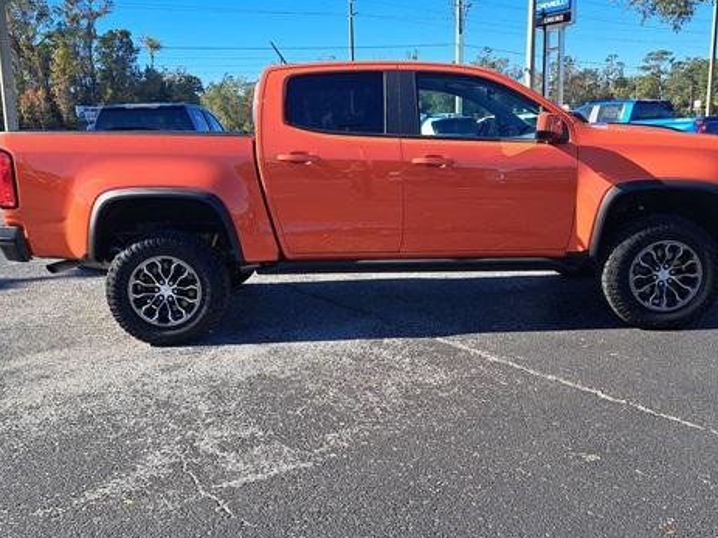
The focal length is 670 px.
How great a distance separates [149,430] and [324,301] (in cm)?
270

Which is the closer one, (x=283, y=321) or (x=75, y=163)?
(x=75, y=163)

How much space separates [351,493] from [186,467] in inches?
32.2

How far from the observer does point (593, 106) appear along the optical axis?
59.3ft

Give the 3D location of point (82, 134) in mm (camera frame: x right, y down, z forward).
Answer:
(-1922, -940, 4654)

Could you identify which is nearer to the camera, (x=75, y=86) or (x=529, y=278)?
(x=529, y=278)

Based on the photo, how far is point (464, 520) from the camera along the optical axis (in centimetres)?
272

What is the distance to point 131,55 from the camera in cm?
7484

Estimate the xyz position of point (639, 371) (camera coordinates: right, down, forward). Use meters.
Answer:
(1.78, 0.65, 4.23)

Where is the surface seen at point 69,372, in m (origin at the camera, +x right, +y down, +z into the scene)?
(-1.90, 0.68, 4.38)

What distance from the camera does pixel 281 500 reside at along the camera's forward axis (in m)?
2.88

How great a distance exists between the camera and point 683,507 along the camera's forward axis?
9.14 feet

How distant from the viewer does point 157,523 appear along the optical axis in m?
2.73

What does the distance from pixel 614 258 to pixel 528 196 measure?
0.79 meters

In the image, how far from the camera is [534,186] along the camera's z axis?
4837 mm

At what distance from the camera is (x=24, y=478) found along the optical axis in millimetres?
3065

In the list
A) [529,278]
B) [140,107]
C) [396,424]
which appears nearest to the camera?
[396,424]

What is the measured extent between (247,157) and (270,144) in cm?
19

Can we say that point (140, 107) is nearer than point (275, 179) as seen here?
No

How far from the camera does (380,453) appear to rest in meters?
3.27

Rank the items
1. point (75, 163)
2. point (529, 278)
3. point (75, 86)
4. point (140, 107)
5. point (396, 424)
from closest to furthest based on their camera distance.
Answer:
1. point (396, 424)
2. point (75, 163)
3. point (529, 278)
4. point (140, 107)
5. point (75, 86)

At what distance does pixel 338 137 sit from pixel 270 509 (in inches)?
109

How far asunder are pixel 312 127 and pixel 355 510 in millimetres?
2866
